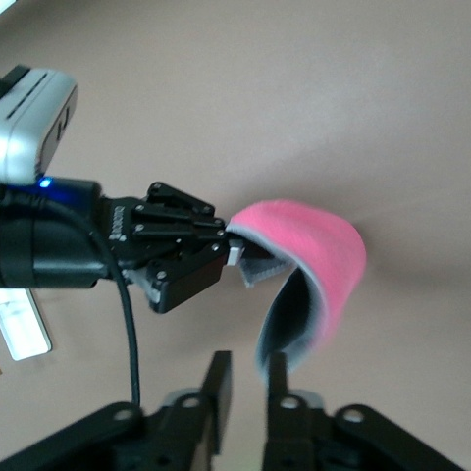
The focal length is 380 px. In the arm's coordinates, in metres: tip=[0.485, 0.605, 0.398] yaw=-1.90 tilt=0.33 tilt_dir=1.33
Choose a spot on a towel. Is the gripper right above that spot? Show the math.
Towel: at (308, 271)
Going straight down, the gripper lands at: (323, 282)
Error right in the image ≈ -0.013 m
Error up in the image ≈ 0.009 m
Image right, in the arm's axes = (cos(yaw), sin(yaw)) = (cos(-1.90), sin(-1.90)) = (-0.323, -0.946)
Image up, in the arm's axes = (-sin(yaw), cos(yaw)) = (0.946, -0.323)
Move = error right * image right + error up * image up = -0.013 * (-0.323, -0.946) + 0.009 * (0.946, -0.323) = (0.013, 0.009) m
New position = tip + move = (0.485, 0.605) + (0.013, 0.009) = (0.498, 0.614) m
Length of the move = sqrt(0.013^2 + 0.009^2) = 0.016 m
Lined up (within 0.02 m)? 0.016 < 0.02, so yes
